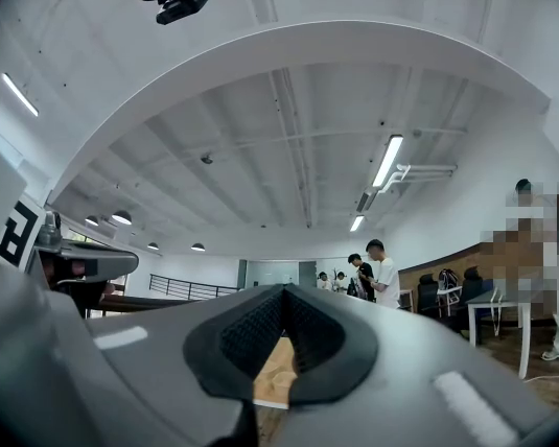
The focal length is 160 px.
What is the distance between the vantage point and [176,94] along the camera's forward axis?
26.96 inches

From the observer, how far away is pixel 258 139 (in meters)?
2.485

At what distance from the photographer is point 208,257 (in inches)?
243.96

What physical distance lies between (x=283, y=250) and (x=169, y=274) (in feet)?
17.131

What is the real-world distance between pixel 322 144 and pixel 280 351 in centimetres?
281.9

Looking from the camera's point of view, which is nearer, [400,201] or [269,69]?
[269,69]

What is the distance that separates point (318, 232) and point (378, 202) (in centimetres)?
265.2

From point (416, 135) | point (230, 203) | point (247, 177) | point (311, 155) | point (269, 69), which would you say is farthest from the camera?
point (230, 203)

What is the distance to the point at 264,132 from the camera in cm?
234.2

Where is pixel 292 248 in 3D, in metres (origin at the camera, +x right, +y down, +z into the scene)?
(0.469, 0.933, 5.905)

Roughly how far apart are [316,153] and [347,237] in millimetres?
3873

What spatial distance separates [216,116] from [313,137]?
5.300 feet

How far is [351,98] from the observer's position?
1.642 m

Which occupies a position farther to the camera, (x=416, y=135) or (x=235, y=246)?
(x=235, y=246)

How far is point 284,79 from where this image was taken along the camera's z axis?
4.745 feet

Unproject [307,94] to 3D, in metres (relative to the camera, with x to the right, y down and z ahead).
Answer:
(0.355, -1.646, 1.604)

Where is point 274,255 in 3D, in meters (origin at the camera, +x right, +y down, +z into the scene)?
(-0.199, 1.209, 5.918)

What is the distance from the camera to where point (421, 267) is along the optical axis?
311.4 cm

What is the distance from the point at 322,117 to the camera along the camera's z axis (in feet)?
6.522

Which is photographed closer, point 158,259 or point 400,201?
point 400,201

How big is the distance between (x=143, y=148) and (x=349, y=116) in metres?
4.037

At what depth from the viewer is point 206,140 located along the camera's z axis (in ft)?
8.219

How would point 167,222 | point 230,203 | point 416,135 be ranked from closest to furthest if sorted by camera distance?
point 416,135 → point 230,203 → point 167,222
